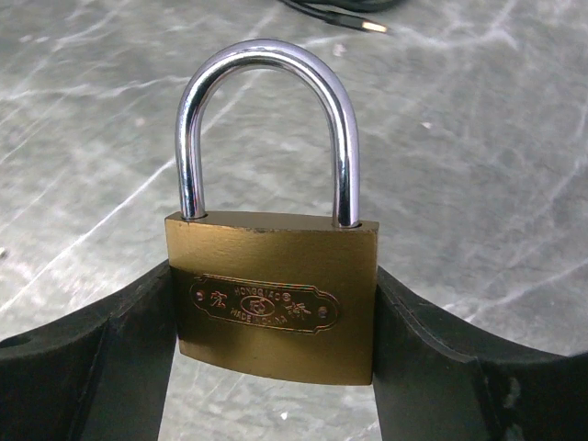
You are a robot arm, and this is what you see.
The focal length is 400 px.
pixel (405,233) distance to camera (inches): 10.7
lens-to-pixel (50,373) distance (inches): 2.4
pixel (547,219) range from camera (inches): 10.7
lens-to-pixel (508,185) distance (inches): 10.6
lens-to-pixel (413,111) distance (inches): 10.5
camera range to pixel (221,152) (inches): 10.5
